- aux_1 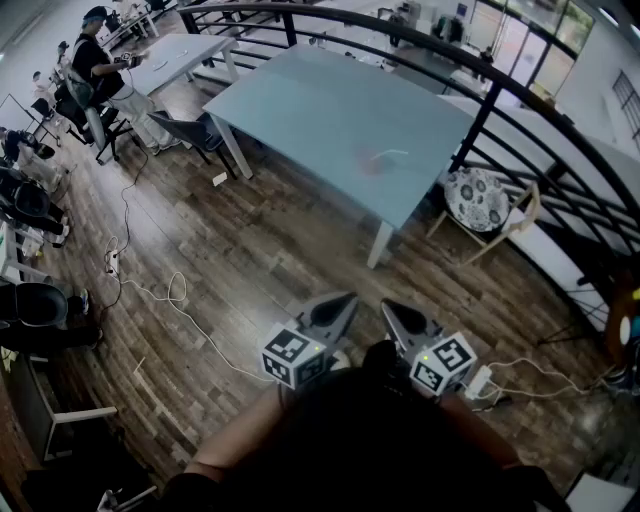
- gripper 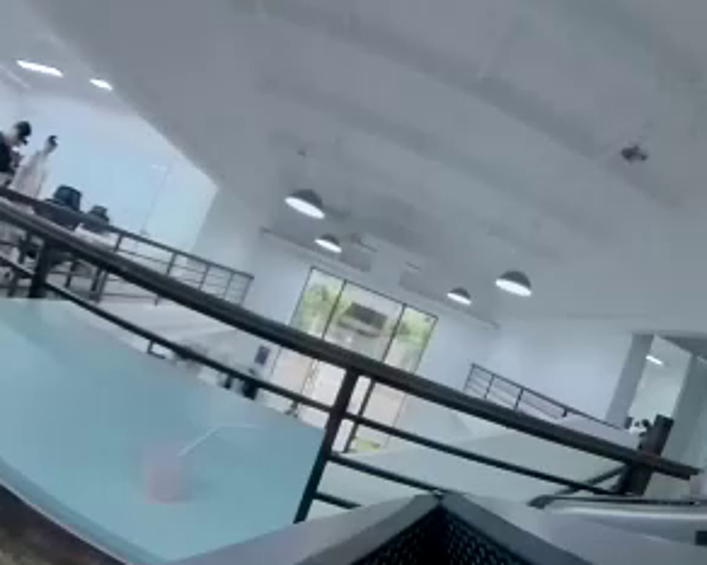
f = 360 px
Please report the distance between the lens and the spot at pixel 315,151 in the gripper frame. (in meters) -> Roughly 5.91 meters.
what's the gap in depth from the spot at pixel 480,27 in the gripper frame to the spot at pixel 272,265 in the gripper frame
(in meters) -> 5.58 meters more distance.
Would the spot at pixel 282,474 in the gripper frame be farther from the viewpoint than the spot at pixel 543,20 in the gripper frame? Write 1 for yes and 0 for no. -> 0
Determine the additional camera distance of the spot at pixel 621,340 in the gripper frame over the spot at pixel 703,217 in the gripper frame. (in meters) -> My estimate is 1.02 meters.
